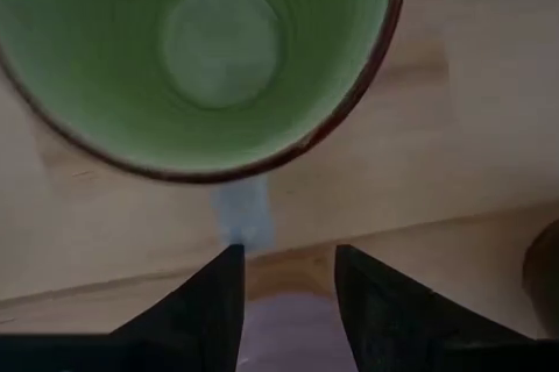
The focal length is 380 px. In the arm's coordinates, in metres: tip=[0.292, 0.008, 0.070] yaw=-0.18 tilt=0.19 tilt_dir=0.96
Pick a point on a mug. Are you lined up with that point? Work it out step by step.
Mug: at (186, 65)
Where the gripper would land: (267, 205)
Error right in the picture ≈ -0.038 m
Error up in the picture ≈ 0.067 m
Picture right, in the arm's axes = (cos(yaw), sin(yaw)) = (cos(-0.18), sin(-0.18)) = (0.984, -0.179)
Picture up, in the arm's axes = (-sin(yaw), cos(yaw)) = (0.179, 0.984)
Move = error right · picture right + error up · picture up = -0.038 · (0.984, -0.179) + 0.067 · (0.179, 0.984) = (-0.025, 0.073) m
Target = tip + move = (0.292, 0.008) + (-0.025, 0.073) = (0.267, 0.081) m
Length of the move = √((-0.025)² + 0.073²) = 0.077 m
Lined up (within 0.02 m)? 0.077 ≥ 0.02, so no
